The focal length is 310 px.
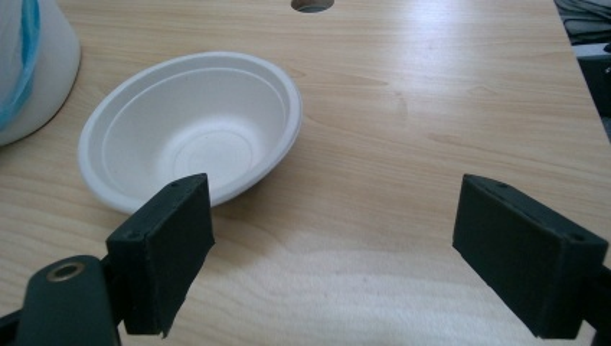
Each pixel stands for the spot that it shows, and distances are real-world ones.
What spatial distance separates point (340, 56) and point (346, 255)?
0.189 metres

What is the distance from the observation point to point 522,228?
0.233 feet

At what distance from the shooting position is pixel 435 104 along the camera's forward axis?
244mm

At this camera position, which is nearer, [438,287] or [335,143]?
[438,287]

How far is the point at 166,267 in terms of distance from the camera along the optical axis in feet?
0.232

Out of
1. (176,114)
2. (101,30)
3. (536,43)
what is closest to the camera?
(176,114)

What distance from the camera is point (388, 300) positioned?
0.163m

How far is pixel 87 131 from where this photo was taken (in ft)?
0.616

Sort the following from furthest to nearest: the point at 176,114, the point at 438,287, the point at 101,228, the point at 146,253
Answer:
the point at 176,114
the point at 101,228
the point at 438,287
the point at 146,253

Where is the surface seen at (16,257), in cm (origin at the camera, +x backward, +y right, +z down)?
(-19.1, -17.7, 5.2)

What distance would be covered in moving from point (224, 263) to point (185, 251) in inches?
4.25

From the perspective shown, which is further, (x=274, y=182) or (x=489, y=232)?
(x=274, y=182)

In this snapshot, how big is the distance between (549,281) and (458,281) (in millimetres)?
112

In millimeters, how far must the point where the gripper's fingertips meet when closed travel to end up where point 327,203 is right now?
88

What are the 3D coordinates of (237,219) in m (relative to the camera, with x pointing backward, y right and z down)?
(-0.196, -0.043, 0.030)

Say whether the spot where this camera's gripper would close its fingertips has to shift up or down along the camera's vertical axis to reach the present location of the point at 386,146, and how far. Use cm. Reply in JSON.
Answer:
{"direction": "up", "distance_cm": 2.5}

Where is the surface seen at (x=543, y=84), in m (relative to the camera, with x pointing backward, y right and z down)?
(-0.249, 0.191, -0.071)

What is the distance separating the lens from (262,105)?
225 millimetres

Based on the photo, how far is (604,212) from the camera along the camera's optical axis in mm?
183

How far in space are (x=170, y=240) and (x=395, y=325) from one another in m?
0.129

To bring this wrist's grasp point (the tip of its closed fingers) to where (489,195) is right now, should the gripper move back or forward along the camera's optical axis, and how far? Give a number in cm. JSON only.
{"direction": "back", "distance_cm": 3.1}

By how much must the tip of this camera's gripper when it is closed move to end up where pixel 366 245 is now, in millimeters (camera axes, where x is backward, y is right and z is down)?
(-69, 27, 36)

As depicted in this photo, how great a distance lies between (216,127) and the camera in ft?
0.788

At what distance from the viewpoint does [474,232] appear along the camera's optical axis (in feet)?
0.289

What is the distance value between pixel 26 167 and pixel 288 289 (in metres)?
0.221

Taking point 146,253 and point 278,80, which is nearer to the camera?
point 146,253

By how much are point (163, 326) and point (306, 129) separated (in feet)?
0.606
